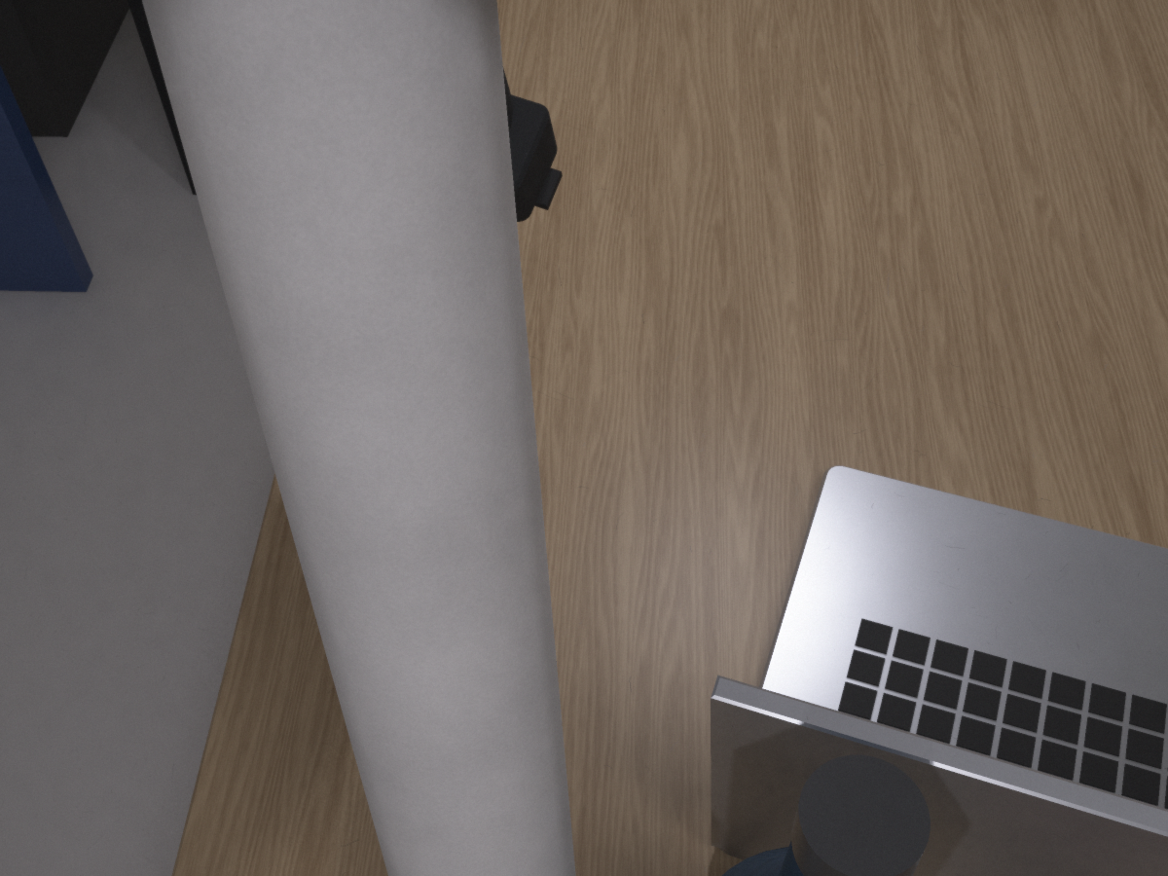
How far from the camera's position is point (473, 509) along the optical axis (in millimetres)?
224

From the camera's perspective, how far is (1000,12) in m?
1.017

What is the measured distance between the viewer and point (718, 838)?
57.8cm

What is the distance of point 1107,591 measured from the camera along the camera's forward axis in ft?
2.198

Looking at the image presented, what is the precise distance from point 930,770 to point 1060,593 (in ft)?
0.993

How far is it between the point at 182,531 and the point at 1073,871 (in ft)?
5.201

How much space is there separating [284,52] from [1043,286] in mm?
743

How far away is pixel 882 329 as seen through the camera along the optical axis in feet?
2.647

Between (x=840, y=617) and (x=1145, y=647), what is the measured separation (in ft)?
0.493

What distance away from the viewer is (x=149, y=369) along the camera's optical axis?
204.5cm

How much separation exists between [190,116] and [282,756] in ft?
1.675

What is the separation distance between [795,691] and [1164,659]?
18.5 centimetres

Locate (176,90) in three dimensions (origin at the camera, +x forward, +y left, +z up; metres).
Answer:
(0.178, 0.056, 0.048)

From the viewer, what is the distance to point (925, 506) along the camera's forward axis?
70.7cm

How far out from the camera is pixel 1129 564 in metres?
0.680

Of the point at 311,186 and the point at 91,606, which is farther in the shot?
the point at 91,606

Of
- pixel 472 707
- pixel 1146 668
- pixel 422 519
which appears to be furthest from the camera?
pixel 1146 668

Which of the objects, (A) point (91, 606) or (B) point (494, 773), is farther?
(A) point (91, 606)

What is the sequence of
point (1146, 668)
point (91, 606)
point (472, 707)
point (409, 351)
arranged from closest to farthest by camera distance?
1. point (409, 351)
2. point (472, 707)
3. point (1146, 668)
4. point (91, 606)

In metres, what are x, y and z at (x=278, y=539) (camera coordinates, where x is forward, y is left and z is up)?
(0.720, 0.169, -0.056)

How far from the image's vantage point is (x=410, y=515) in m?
0.219

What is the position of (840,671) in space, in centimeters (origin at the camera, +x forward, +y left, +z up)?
(64.5, -12.7, -11.6)

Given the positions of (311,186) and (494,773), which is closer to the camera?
(311,186)
